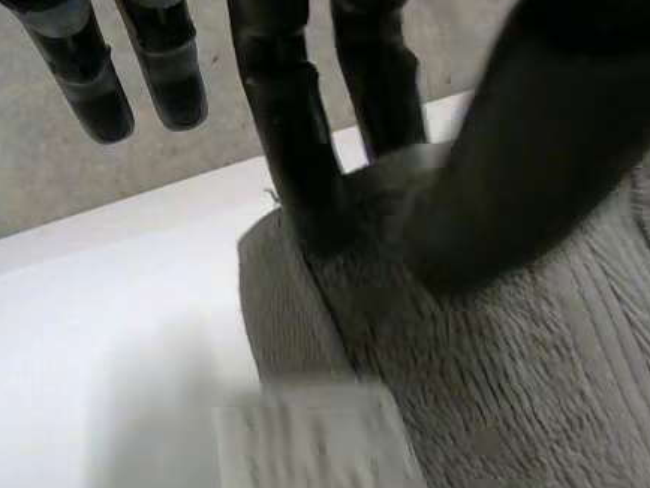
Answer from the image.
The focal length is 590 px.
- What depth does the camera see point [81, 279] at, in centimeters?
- around 38.5 cm
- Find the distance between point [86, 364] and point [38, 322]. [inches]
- around 3.1 in
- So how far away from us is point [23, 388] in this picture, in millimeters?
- around 275 mm
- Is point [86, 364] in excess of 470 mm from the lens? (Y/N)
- N
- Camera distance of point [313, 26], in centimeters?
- around 60.2 cm
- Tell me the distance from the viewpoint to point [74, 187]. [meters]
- around 0.583 m
